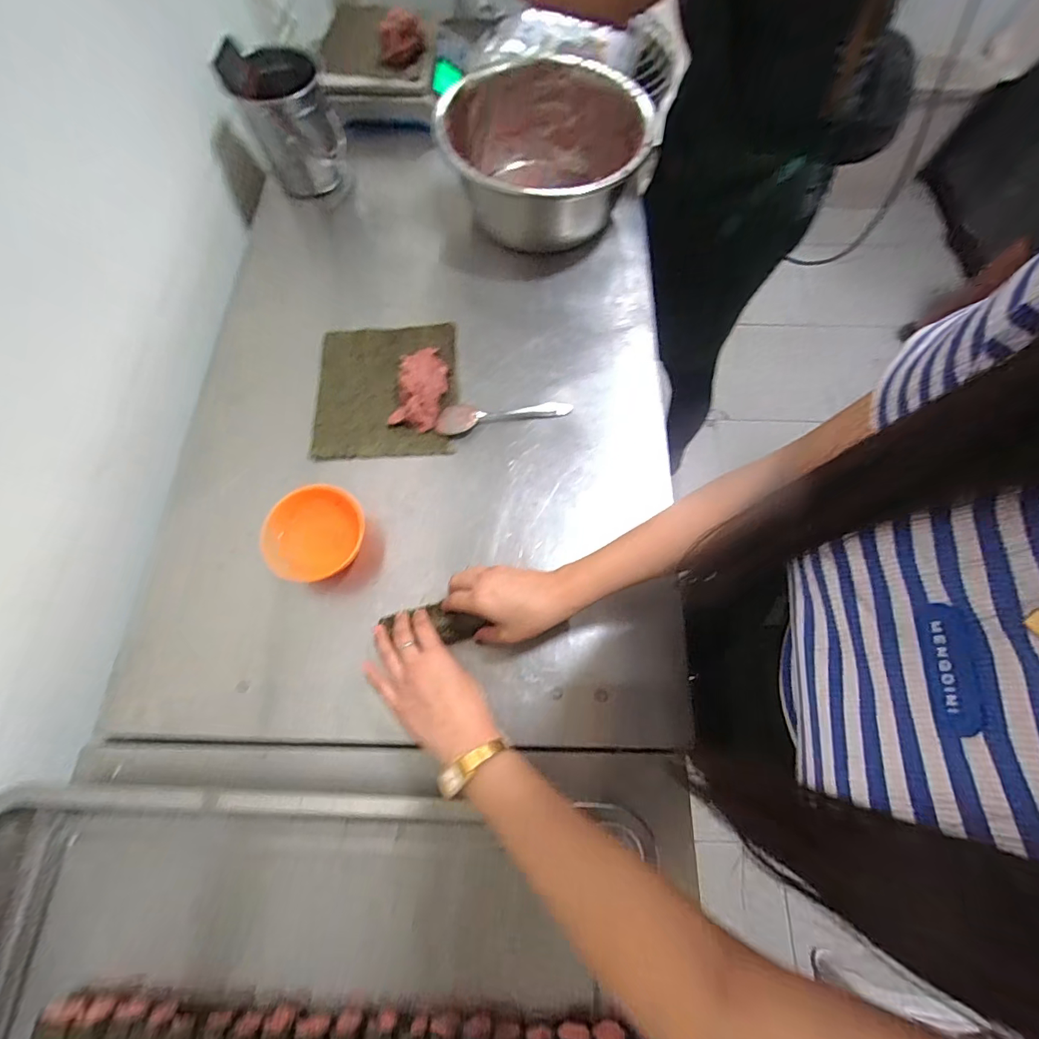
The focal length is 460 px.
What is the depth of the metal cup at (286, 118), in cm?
69.9
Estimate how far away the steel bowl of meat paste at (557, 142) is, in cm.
67.2
